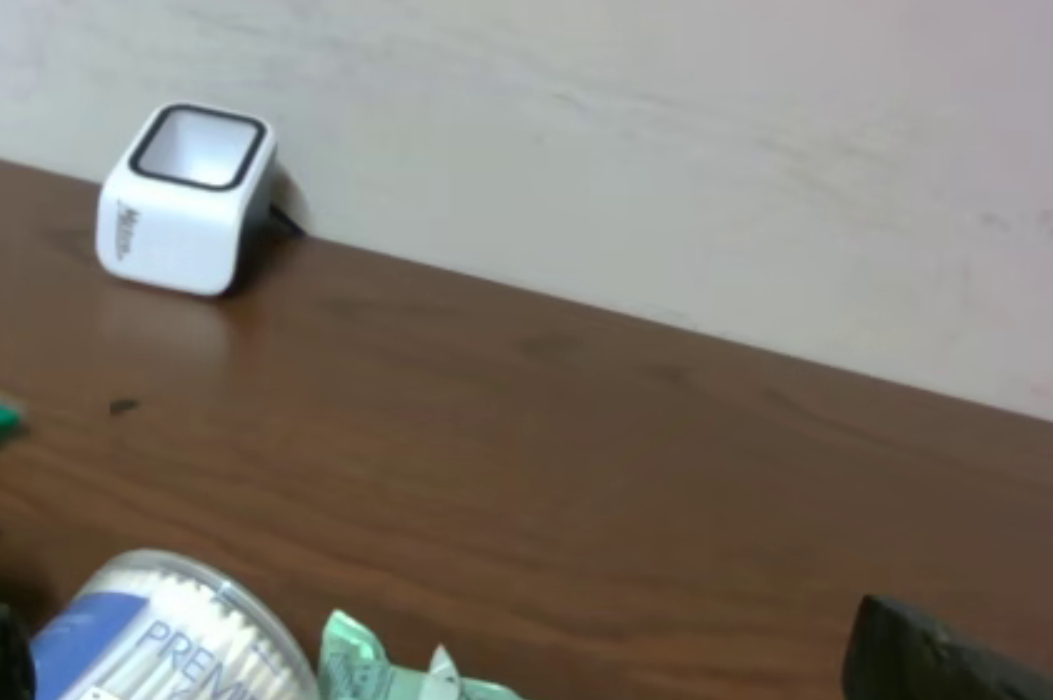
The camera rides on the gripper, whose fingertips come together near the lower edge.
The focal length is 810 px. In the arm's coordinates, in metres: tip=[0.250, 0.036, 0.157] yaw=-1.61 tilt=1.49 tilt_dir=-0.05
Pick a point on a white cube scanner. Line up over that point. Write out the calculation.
White cube scanner: at (183, 206)
Going straight down, the gripper lands: below the picture
Error right in the picture ≈ -0.135 m
Error up in the picture ≈ 0.409 m
Picture right, in the arm's axes = (cos(yaw), sin(yaw)) = (cos(-1.61), sin(-1.61)) = (-0.039, -0.999)
Picture up, in the arm's axes = (-sin(yaw), cos(yaw)) = (0.999, -0.039)
Move = error right * picture right + error up * picture up = -0.135 * (-0.039, -0.999) + 0.409 * (0.999, -0.039) = (0.414, 0.119) m
Target = tip + move = (0.250, 0.036) + (0.414, 0.119) = (0.664, 0.155) m
Distance to move = sqrt(0.414^2 + 0.119^2) = 0.431 m
Already lined up (within 0.02 m)? 0.431 >= 0.02, so no
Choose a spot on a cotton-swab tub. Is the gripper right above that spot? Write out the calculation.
Cotton-swab tub: at (176, 688)
Going straight down, the gripper lands: below the picture
Error right in the picture ≈ -0.046 m
Error up in the picture ≈ 0.066 m
Picture right, in the arm's axes = (cos(yaw), sin(yaw)) = (cos(-1.61), sin(-1.61)) = (-0.039, -0.999)
Picture up, in the arm's axes = (-sin(yaw), cos(yaw)) = (0.999, -0.039)
Move = error right * picture right + error up * picture up = -0.046 * (-0.039, -0.999) + 0.066 * (0.999, -0.039) = (0.068, 0.043) m
Target = tip + move = (0.250, 0.036) + (0.068, 0.043) = (0.318, 0.079) m
Distance to move = sqrt(0.068^2 + 0.043^2) = 0.080 m
Lined up (within 0.02 m)? 0.080 >= 0.02, so no
